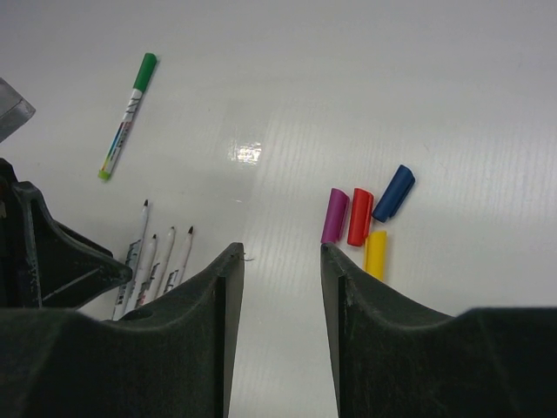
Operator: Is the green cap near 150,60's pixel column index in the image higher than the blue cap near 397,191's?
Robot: no
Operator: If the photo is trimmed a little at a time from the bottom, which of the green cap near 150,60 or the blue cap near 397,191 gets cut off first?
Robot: the blue cap
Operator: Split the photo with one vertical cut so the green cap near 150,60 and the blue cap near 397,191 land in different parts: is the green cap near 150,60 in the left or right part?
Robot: left
